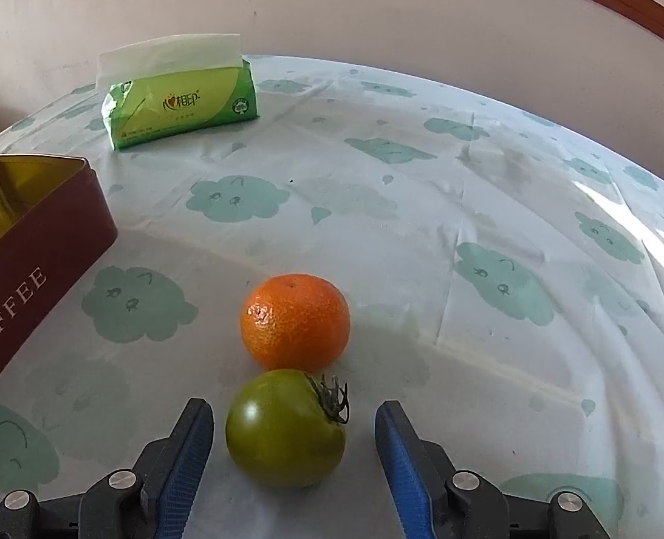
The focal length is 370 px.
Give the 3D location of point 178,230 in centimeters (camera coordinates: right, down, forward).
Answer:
(-8.6, -2.3, 20.0)

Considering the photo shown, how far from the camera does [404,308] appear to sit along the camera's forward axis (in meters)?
0.167

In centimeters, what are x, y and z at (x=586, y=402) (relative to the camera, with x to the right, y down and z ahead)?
(11.8, 5.6, 13.3)

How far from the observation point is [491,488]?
0.227 feet

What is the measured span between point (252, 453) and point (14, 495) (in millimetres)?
66

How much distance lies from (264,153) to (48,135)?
312mm

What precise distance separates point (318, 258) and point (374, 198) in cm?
6.5

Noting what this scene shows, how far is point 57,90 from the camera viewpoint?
1087 millimetres

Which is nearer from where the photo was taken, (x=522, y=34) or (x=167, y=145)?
(x=167, y=145)

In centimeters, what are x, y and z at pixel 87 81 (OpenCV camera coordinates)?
(-83.8, -71.0, 100.1)

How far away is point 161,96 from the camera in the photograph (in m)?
0.268

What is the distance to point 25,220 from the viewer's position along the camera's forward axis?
128mm

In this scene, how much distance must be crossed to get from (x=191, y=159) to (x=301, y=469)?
24.1 cm

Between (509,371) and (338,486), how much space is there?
88mm

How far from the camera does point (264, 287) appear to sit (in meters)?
0.133

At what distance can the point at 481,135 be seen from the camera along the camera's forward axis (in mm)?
328

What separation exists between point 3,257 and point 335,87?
0.380m

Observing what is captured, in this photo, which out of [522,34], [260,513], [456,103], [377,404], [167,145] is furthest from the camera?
[522,34]

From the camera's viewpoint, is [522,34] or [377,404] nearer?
[377,404]

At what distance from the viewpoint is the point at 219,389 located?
133mm

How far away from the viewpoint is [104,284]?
0.552ft

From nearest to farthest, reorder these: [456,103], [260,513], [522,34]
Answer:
[260,513], [456,103], [522,34]

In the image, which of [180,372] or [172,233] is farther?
[172,233]
